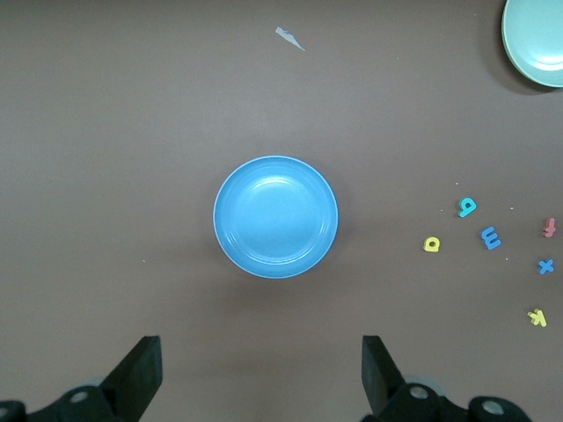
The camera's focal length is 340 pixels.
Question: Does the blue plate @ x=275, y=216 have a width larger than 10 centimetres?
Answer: Yes.

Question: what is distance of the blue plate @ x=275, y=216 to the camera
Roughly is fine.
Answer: Relative to the camera, the blue plate @ x=275, y=216 sits at a depth of 56 centimetres.

